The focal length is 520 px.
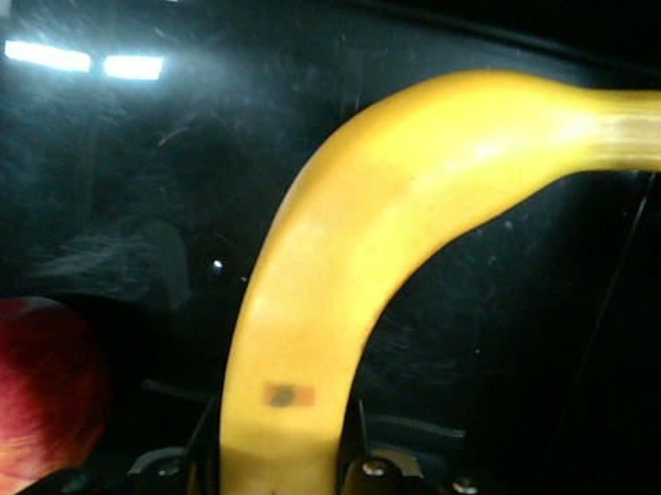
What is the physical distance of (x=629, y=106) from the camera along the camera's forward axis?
0.118 metres

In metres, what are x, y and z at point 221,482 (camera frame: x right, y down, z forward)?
(-0.027, 0.058, 0.128)

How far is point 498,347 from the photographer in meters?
0.208

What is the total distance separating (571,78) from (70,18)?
179 millimetres

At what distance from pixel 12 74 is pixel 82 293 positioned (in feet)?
0.282

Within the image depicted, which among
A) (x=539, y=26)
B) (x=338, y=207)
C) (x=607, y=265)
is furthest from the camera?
(x=607, y=265)

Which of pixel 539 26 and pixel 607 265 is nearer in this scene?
pixel 539 26

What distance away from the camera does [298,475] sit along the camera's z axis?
12.4cm

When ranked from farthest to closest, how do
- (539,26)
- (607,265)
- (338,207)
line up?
(607,265) → (539,26) → (338,207)

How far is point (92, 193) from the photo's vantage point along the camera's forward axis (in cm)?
19.7

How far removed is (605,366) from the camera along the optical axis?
198 millimetres

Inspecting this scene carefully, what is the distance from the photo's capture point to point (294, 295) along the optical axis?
0.381ft

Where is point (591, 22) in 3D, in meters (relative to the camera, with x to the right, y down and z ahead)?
(0.088, -0.076, 0.177)

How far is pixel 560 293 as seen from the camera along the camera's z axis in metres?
0.203

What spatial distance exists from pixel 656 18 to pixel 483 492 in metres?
0.161

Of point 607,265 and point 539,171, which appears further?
point 607,265

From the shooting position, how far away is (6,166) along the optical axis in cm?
19.5

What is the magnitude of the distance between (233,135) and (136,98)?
0.038 m

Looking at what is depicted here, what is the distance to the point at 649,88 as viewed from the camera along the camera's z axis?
185 millimetres

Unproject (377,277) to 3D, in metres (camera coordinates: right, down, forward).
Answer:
(0.011, 0.007, 0.118)

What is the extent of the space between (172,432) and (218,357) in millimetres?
39

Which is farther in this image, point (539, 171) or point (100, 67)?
point (100, 67)

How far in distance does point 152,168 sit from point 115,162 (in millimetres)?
15
